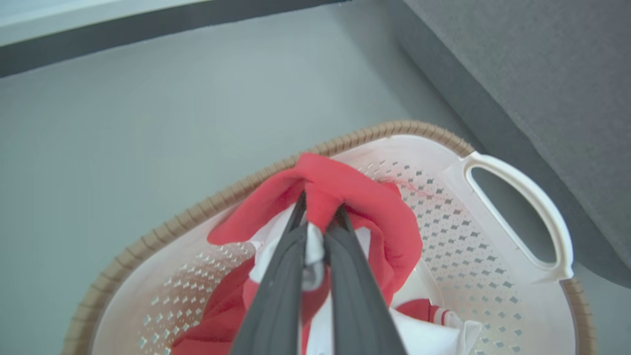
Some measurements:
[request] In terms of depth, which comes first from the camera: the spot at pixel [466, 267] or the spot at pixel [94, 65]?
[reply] The spot at pixel [466, 267].
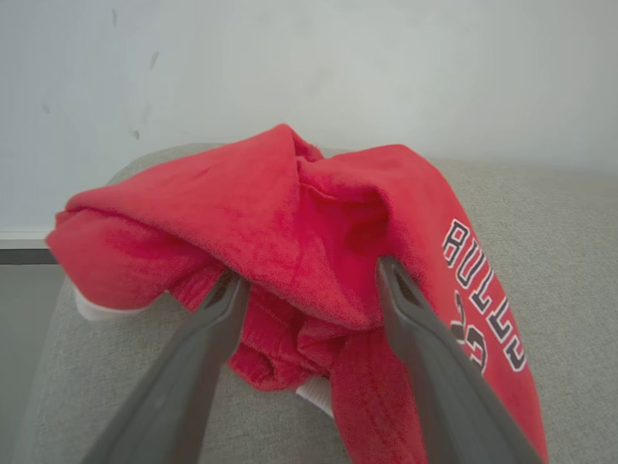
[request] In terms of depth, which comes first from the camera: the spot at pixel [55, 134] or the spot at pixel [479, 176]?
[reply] The spot at pixel [479, 176].
